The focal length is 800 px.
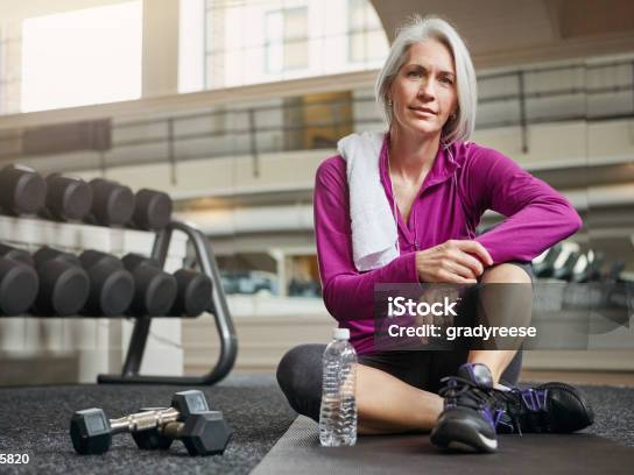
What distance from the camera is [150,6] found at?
4.23m

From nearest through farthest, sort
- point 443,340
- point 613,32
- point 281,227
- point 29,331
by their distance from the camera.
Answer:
1. point 443,340
2. point 29,331
3. point 613,32
4. point 281,227

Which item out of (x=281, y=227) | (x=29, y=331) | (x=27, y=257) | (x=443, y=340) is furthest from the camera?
(x=281, y=227)

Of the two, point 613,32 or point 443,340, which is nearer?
point 443,340

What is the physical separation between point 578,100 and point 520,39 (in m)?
0.54

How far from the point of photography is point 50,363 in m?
3.41

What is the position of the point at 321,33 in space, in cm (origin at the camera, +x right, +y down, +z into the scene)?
(2, -124, 483)

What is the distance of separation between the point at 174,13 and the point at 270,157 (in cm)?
164

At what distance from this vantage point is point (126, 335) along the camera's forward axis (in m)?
3.68

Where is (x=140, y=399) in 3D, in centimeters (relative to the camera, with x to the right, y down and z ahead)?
(-57, 52, 256)

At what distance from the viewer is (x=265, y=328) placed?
4.69 meters

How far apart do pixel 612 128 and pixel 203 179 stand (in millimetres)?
3254

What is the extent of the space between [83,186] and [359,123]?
258 centimetres

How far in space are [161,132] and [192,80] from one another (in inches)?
125

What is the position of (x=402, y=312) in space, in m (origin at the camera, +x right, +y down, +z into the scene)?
(0.16, 0.14, 1.48)

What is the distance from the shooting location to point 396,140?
1.72 metres

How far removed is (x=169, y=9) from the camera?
14.5 ft

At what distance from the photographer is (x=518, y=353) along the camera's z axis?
5.53ft

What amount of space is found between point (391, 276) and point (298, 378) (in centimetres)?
31

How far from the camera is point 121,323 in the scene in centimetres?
365

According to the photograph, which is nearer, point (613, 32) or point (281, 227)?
point (613, 32)

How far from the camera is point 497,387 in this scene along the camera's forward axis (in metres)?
1.52

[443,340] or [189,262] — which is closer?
[443,340]
